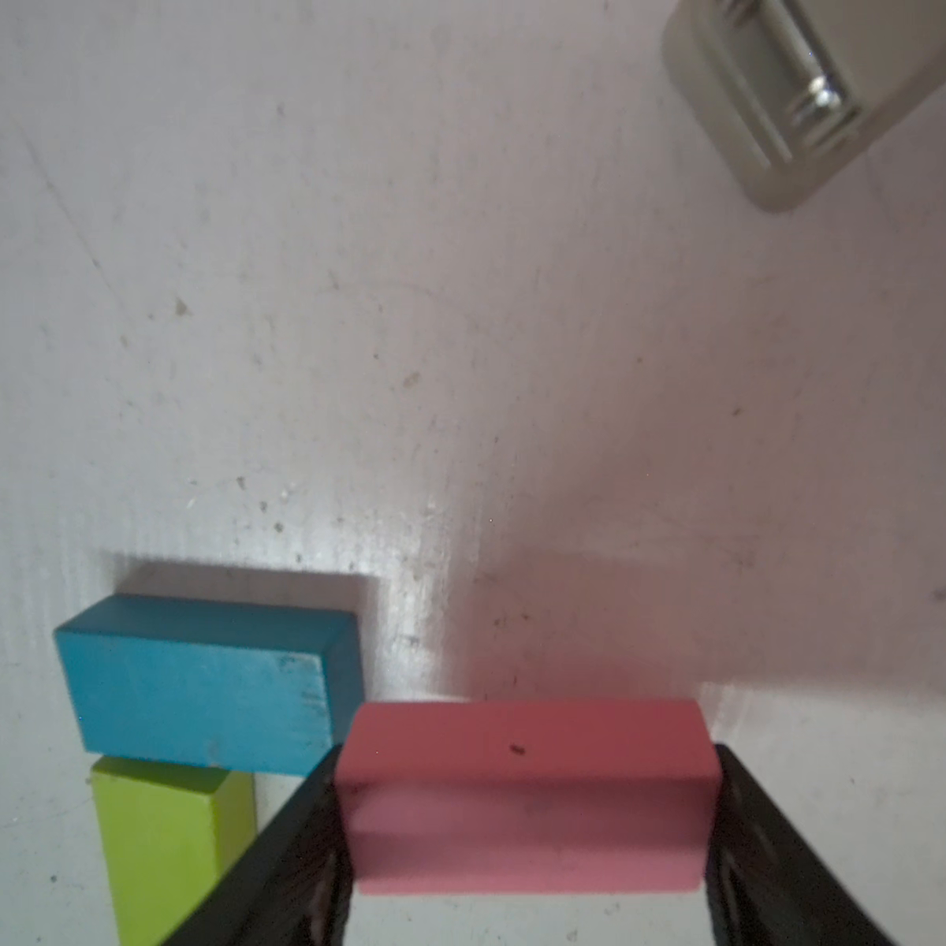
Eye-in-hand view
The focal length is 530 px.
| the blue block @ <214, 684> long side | 6.1 centimeters |
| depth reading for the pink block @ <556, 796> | 8.1 centimeters |
